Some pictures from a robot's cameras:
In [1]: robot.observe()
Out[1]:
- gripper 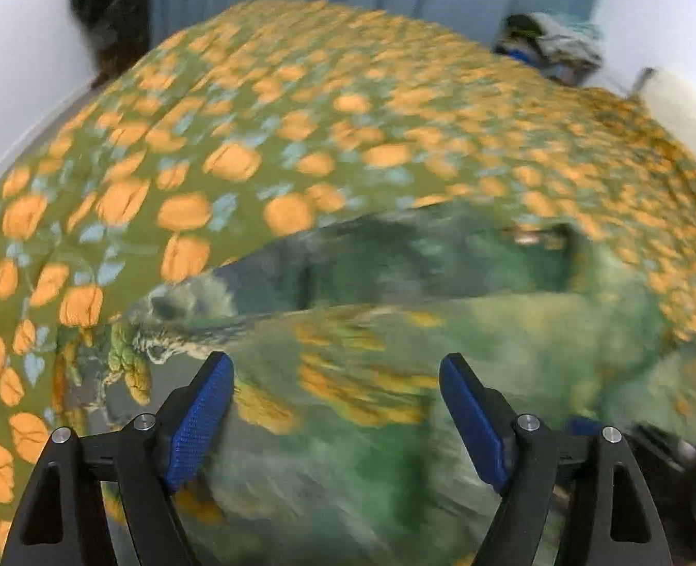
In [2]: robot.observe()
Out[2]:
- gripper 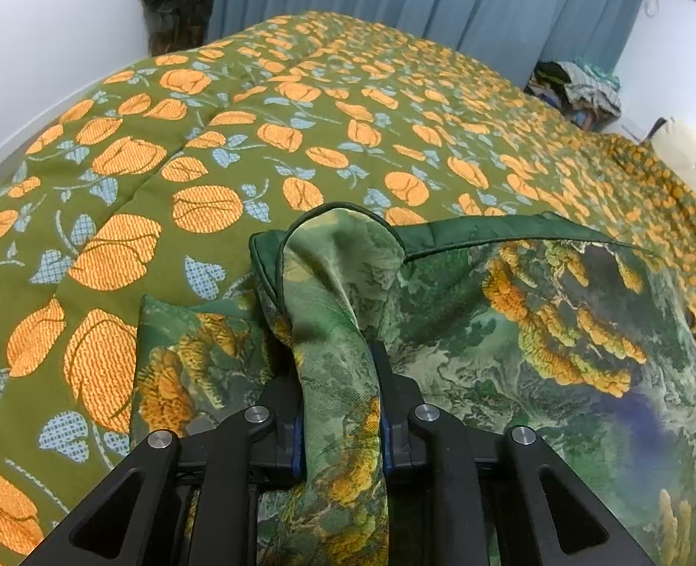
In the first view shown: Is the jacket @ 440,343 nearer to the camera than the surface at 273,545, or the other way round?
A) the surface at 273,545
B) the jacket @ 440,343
A

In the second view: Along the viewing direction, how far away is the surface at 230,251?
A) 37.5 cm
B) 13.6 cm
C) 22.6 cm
B

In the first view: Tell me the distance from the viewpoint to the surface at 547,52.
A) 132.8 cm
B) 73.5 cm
A

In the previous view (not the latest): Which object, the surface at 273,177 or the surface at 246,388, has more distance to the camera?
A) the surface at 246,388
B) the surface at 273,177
B

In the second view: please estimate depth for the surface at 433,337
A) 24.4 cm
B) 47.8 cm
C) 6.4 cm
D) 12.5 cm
D

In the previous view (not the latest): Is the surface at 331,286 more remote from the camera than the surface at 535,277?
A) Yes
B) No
B

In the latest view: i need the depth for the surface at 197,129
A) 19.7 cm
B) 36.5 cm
A

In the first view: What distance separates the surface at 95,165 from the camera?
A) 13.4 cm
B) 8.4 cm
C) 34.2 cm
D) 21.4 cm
D

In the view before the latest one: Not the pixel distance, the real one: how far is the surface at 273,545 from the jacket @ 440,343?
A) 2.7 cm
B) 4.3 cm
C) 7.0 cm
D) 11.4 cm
D

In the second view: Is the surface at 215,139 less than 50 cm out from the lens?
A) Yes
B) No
A

